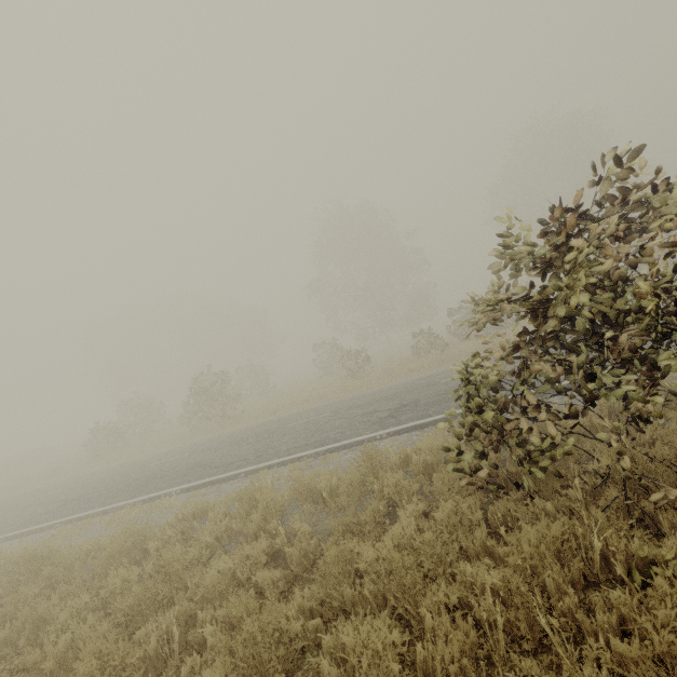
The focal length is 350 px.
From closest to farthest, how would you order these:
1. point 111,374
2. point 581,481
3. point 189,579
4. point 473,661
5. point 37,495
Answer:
point 473,661, point 581,481, point 189,579, point 37,495, point 111,374

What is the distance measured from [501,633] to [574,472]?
8.38 feet

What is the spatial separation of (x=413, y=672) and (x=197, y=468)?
31.4 feet

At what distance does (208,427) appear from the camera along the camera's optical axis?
21.2 m

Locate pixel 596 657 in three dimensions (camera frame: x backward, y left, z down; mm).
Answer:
(-2500, -1876, 2317)

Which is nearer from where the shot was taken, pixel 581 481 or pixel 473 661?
pixel 473 661

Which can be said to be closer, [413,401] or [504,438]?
[504,438]

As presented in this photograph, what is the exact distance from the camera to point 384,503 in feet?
17.1

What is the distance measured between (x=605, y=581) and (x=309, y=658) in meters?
2.89

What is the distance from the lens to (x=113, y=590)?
5.22 m

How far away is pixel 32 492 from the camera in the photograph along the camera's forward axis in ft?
53.5

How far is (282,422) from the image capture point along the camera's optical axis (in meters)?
14.0

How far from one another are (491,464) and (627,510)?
4.22 feet

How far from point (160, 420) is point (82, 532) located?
804 inches

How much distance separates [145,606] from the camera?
4.62m

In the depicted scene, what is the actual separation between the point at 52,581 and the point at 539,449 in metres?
7.01

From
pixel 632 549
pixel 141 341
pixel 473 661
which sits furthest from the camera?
pixel 141 341

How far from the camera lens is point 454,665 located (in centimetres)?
235

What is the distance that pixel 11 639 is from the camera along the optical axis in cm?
451
